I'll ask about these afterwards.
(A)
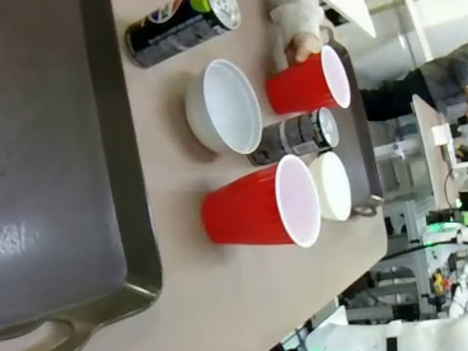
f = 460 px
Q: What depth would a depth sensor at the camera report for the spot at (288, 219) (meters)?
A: The depth is 0.479 m.
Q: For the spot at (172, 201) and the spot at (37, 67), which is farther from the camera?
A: The spot at (172, 201).
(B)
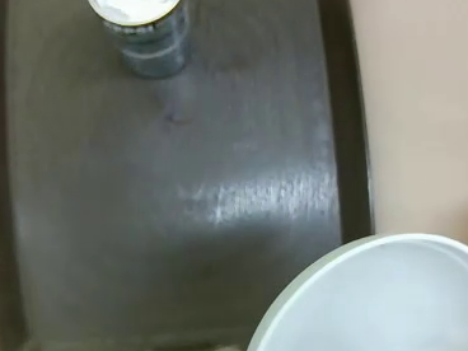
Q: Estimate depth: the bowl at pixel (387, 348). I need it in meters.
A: Roughly 0.152 m.
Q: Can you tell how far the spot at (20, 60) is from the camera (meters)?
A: Approximately 0.328 m.
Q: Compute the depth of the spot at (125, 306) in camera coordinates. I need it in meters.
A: It's 0.337 m away.
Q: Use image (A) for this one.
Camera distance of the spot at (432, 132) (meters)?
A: Close to 2.172 m.
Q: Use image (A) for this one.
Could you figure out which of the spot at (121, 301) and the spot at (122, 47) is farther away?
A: That's the spot at (122, 47).
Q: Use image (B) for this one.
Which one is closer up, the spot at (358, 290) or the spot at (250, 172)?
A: The spot at (358, 290), it seems.
